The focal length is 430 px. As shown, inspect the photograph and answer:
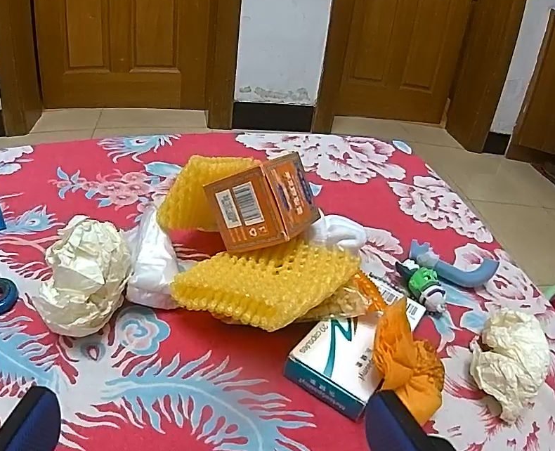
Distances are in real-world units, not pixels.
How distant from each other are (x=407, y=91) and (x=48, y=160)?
211.8 centimetres

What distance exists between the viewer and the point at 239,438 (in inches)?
7.64

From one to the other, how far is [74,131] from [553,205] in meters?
2.24

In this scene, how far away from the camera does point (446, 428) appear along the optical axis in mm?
213

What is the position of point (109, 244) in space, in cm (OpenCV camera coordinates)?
(-9.2, 0.9, 22.4)

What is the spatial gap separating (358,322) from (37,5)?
1.98 metres

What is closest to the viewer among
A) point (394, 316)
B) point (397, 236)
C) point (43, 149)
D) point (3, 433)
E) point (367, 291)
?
point (3, 433)

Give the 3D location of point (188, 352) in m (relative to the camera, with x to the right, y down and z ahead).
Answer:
(-0.049, 0.071, 0.232)

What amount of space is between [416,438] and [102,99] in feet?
6.72

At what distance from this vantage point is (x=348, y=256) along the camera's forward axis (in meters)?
0.24

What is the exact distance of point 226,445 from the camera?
19.0cm

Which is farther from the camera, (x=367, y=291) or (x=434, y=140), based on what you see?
(x=434, y=140)

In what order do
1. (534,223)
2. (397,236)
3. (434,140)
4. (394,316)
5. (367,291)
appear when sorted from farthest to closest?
(434,140)
(534,223)
(397,236)
(367,291)
(394,316)

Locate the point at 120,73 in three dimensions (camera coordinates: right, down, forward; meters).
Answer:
(-0.686, -0.710, 1.789)

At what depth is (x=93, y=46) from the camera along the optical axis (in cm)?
170.3

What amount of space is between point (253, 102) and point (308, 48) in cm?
33.0

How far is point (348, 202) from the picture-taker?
1.280 feet

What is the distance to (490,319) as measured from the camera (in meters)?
0.26

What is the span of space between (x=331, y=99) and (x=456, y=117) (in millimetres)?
852

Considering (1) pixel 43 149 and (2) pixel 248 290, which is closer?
(2) pixel 248 290

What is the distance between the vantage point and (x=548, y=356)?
0.21 m

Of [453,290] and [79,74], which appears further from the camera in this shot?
[79,74]

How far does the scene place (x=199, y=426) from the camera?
19.7 centimetres
